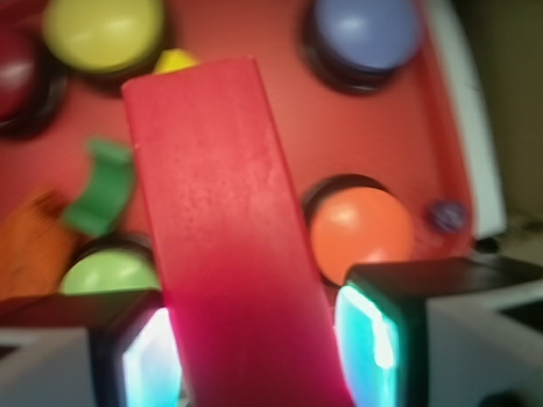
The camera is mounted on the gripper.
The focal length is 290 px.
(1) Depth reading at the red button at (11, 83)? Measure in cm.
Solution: Around 16.4cm
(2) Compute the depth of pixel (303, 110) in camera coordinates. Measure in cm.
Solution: Around 22.0cm
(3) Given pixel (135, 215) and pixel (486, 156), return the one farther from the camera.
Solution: Pixel (486, 156)
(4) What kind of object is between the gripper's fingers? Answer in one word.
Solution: Block
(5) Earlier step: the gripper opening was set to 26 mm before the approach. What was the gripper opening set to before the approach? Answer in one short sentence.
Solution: The gripper opening was set to 26 mm.
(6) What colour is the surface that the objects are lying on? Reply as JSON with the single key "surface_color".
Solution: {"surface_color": "red"}
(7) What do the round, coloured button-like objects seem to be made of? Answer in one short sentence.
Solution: They seem to be made of plastic.
